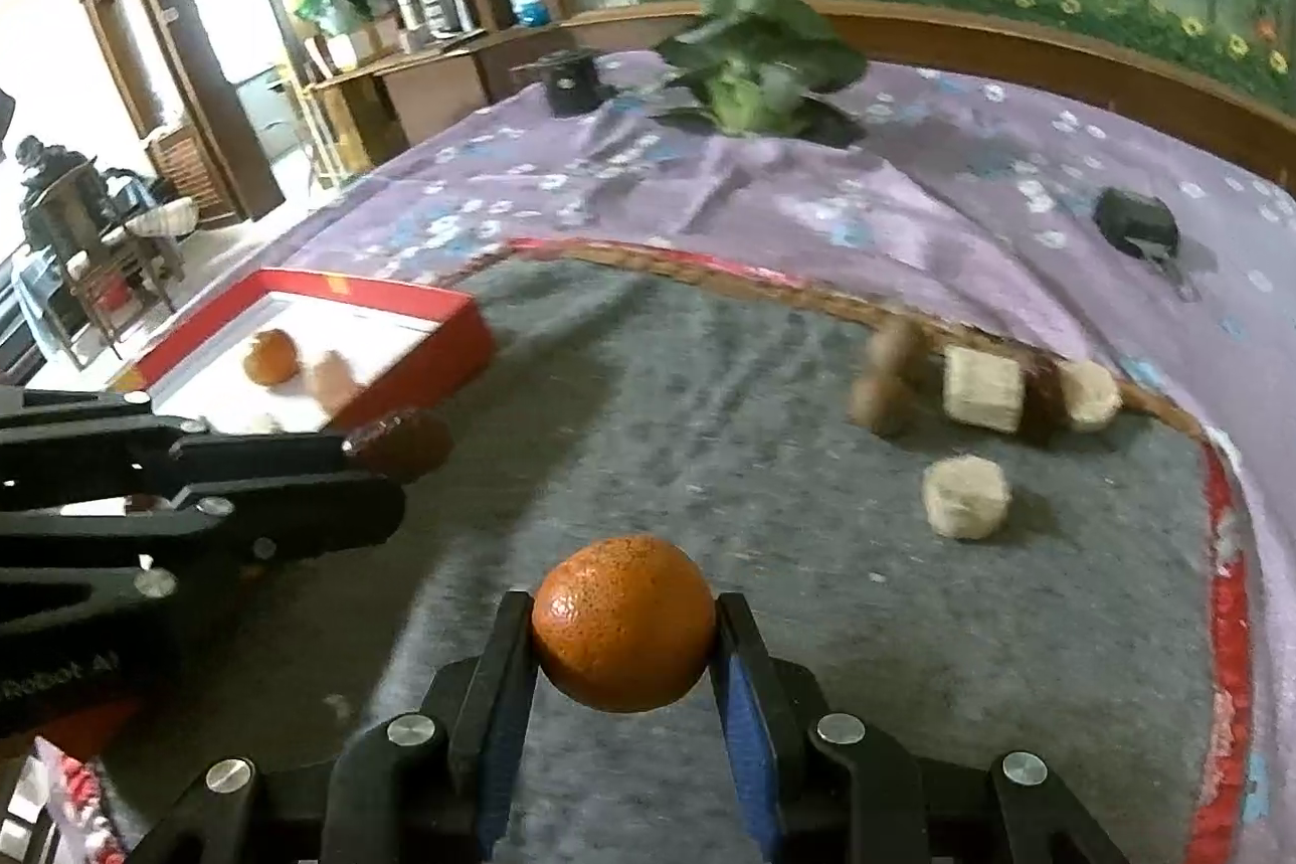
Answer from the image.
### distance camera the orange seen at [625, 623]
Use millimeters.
About 100 mm.

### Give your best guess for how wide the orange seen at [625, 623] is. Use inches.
About 1.3 in.

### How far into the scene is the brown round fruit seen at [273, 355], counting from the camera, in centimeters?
About 28.8 cm.

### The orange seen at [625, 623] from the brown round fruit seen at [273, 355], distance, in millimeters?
About 272 mm.

